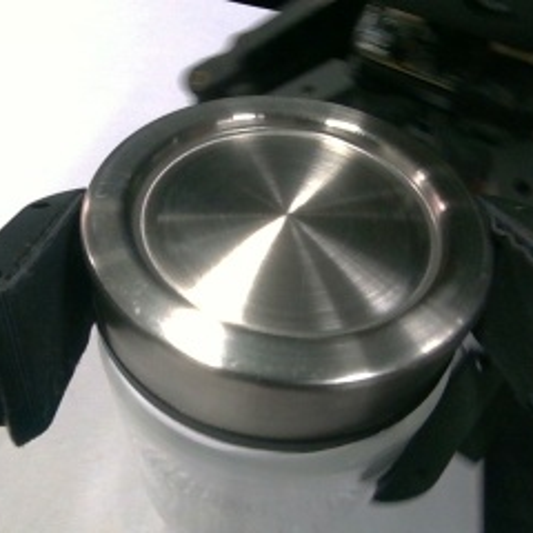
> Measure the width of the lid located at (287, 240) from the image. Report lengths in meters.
0.065 meters
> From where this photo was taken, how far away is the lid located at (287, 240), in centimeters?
About 8.4 centimeters from the camera.
